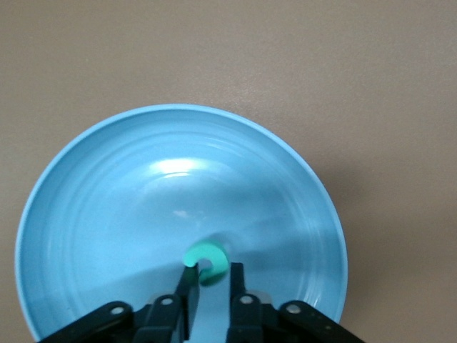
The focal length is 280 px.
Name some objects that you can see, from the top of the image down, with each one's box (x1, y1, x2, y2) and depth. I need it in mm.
1. blue plate: [16, 104, 347, 342]; 180 mm
2. green curved foam piece: [184, 240, 230, 286]; 149 mm

